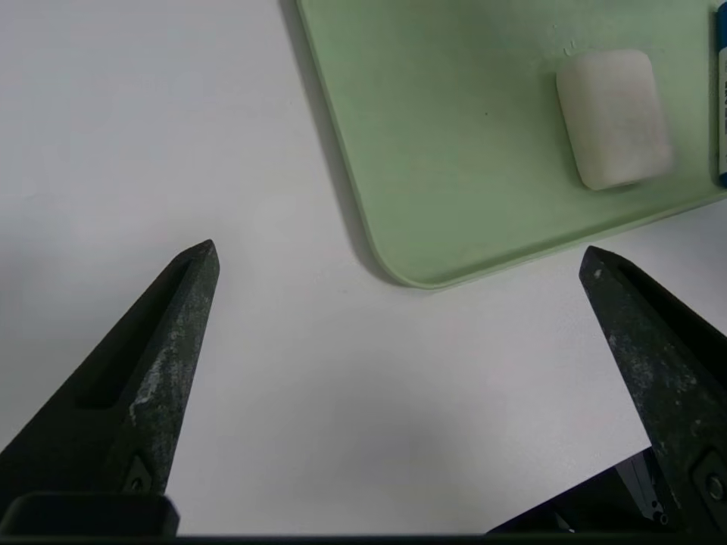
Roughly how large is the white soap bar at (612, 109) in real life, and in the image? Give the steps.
True size ≈ 8.4 cm
Endpoints: (598, 52), (631, 182)
Size in the image = sqrt((631 - 598)^2 + (182 - 52)^2) = 134 px
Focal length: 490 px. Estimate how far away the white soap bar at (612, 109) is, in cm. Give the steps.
Depth = focal length * true size / size in the image = 490 * 8.4 / 134 = 30.7 cm
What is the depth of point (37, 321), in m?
0.22
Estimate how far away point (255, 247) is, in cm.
25.3
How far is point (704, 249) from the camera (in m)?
0.35
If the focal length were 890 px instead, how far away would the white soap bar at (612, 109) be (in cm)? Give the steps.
Depth = focal length * true size / size in the image = 890 * 8.4 / 134 = 55.8 cm
